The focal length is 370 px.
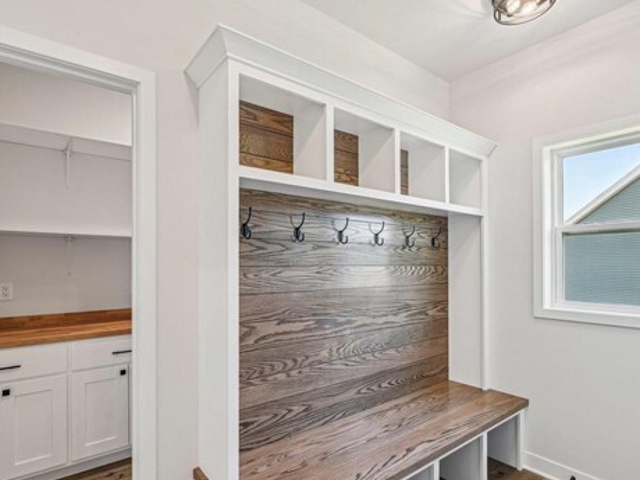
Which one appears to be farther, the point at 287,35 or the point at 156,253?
the point at 287,35

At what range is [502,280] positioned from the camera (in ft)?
7.94

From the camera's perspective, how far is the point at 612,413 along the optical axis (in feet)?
6.43

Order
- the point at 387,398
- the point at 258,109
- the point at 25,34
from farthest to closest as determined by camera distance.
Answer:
the point at 387,398 → the point at 258,109 → the point at 25,34

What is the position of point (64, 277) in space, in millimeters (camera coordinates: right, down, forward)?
(-1865, 280, 2636)

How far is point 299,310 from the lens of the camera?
1.83m

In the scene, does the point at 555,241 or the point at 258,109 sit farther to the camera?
the point at 555,241

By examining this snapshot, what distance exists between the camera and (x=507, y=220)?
7.94 feet

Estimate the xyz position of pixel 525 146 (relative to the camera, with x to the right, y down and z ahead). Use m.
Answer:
(1.26, -0.56, 2.36)

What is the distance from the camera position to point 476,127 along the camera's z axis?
8.62ft

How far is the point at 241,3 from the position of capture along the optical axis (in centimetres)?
175

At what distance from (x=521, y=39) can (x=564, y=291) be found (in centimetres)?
152

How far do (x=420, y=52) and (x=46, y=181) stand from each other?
8.67 feet

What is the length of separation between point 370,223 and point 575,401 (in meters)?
1.53

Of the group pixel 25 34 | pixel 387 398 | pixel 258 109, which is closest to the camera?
pixel 25 34

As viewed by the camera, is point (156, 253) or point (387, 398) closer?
point (156, 253)

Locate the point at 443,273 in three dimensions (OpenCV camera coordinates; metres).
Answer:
(0.85, 0.24, 2.60)

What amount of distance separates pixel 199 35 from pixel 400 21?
113 centimetres

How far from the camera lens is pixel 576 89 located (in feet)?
7.15

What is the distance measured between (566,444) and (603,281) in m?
0.96

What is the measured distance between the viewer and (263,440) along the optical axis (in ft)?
5.41

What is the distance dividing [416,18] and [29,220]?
2710 mm

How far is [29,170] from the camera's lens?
249 centimetres
